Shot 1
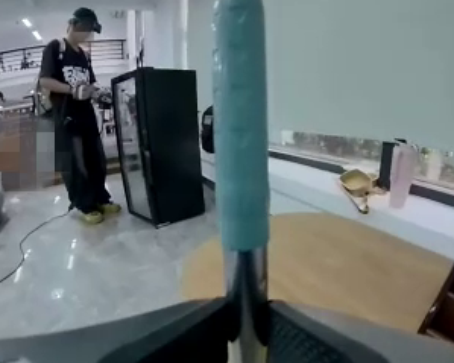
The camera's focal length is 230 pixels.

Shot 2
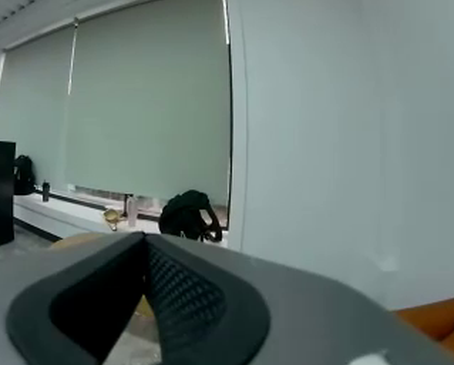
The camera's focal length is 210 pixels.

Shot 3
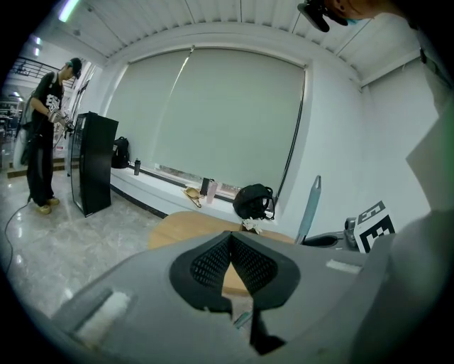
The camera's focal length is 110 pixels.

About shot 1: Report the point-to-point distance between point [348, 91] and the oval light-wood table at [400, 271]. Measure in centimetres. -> I get 92.1 cm.
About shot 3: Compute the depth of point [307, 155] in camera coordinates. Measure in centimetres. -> About 91.2 cm from the camera.
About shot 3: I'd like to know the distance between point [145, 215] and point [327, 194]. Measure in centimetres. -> The distance is about 214.8 cm.
